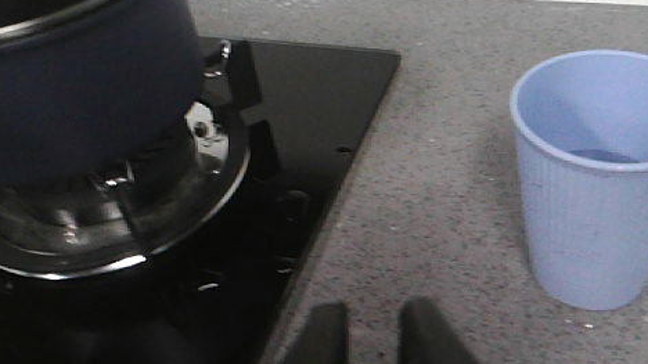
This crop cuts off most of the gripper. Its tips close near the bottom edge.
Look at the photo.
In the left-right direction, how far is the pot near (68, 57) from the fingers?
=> left: 0.14 m
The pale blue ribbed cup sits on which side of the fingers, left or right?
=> right
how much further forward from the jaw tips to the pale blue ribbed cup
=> 0.21 m
